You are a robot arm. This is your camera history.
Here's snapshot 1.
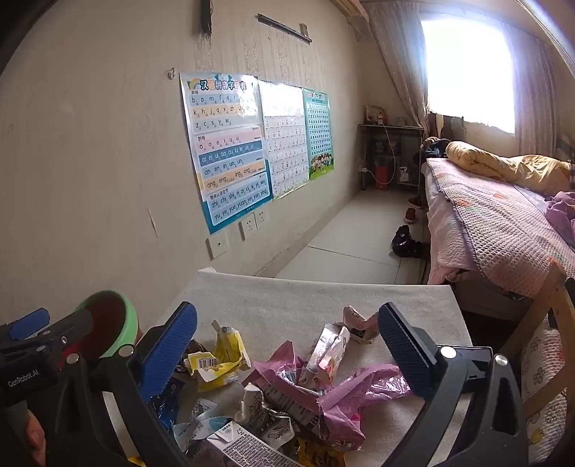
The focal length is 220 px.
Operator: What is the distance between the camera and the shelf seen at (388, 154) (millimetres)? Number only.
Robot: 2180
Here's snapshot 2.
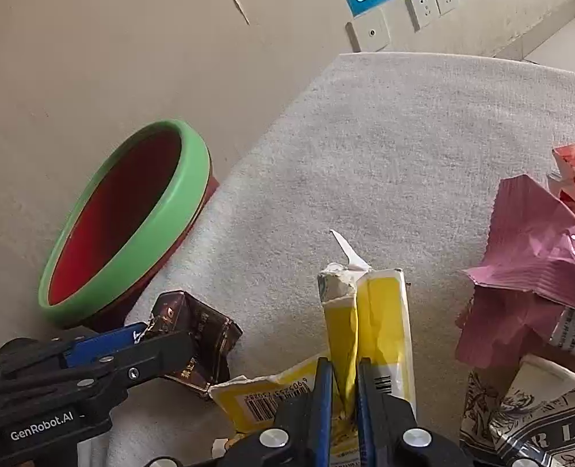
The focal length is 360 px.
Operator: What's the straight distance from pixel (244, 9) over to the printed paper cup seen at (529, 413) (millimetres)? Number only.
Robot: 594
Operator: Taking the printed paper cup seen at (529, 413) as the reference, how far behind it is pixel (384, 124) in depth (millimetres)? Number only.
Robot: 161
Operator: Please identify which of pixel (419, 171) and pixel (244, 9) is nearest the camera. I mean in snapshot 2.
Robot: pixel (419, 171)
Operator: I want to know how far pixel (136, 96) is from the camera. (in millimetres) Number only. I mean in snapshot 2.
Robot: 465
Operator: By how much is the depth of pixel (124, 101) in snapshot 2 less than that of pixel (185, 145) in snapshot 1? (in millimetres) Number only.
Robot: 155
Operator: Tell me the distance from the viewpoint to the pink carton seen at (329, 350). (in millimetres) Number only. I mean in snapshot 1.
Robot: 222
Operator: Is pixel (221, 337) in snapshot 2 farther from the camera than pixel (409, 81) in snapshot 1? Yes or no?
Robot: No
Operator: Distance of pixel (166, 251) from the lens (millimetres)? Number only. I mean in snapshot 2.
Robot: 265
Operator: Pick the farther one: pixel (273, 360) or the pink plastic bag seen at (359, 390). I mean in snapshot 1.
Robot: pixel (273, 360)
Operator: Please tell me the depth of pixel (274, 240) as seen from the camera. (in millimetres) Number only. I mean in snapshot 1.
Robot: 1127
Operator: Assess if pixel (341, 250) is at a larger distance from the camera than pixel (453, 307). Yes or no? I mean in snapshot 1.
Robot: Yes
